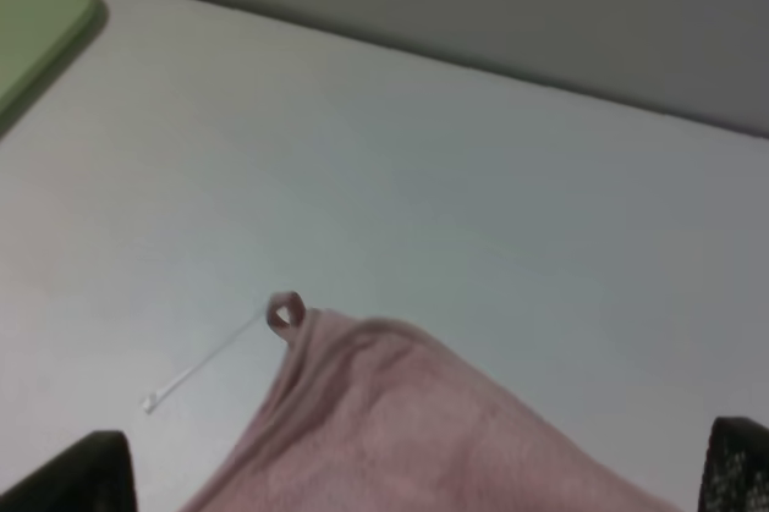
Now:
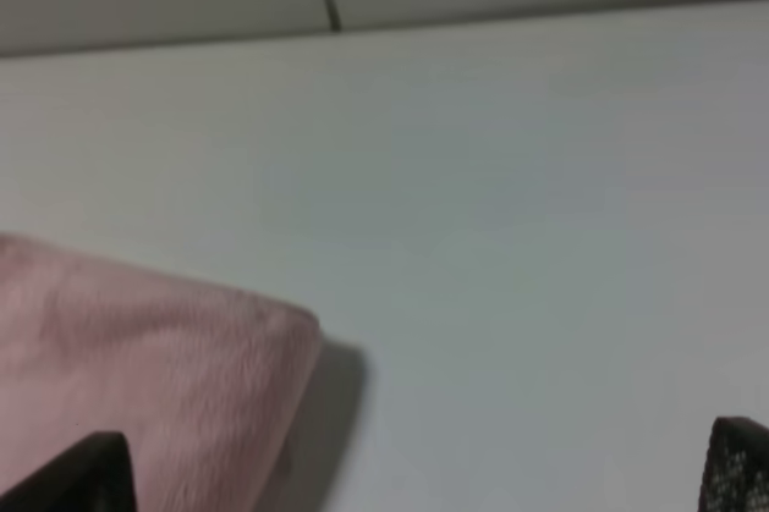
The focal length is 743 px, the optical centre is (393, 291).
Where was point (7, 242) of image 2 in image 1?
[416, 340]
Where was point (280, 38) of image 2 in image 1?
[716, 131]
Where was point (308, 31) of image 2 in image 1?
[748, 129]
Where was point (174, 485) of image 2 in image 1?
out of view
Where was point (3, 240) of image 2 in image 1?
[412, 335]
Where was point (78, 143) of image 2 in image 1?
[462, 189]
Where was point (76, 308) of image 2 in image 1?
[489, 470]
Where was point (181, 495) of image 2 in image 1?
out of view
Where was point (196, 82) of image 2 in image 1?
[606, 156]
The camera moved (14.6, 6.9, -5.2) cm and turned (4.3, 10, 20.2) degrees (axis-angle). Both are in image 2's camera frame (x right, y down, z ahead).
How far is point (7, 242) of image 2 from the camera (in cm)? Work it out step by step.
Same point in image 1: (416, 340)
Lens distortion: small
With the camera's turn undone = (416, 340) rotated by (-4.3, -10, -20.2) degrees = (314, 408)
Disparity in x = 314 − 7 = 307 px
Pixels from centre = 314 − 393 = -79 px
Depth = (focal length × move right − pixels from centre × move ahead) / disparity = (743 × 14.6 − (-79) × (-5.2)) / 307 = (10847.8 − 410.8) / 307 = 10437 / 307 = 34.0 cm
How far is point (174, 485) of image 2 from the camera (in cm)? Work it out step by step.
Same point in image 1: out of view, so can't triangulate
Depth by eye ≈ 28.0 cm
